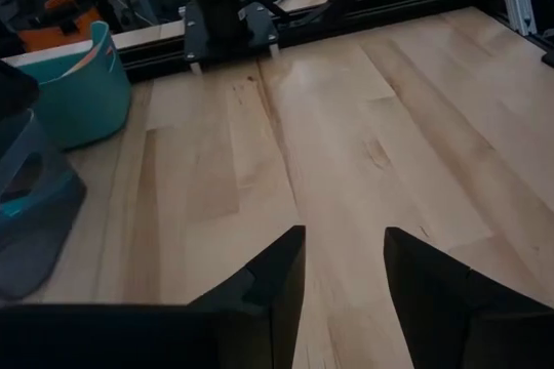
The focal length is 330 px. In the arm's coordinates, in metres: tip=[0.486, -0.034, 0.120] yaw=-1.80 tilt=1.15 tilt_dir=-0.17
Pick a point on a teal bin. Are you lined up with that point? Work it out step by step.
Teal bin: pixel (82, 104)
Spot straight below the gripper: (365, 367)
Error right in the picture: about -0.254 m
Error up in the picture: about 0.225 m
Picture right, in the arm's axes = (cos(yaw), sin(yaw)) = (cos(-1.80), sin(-1.80)) = (-0.227, -0.974)
Picture up, in the arm's axes = (-sin(yaw), cos(yaw)) = (0.974, -0.227)
Move = error right * picture right + error up * picture up = -0.254 * (-0.227, -0.974) + 0.225 * (0.974, -0.227) = (0.277, 0.196) m
Target = tip + move = (0.486, -0.034) + (0.277, 0.196) = (0.763, 0.162) m
Distance to move = sqrt(0.277^2 + 0.196^2) = 0.339 m
Lined up (within 0.02 m)? 0.339 >= 0.02, so no
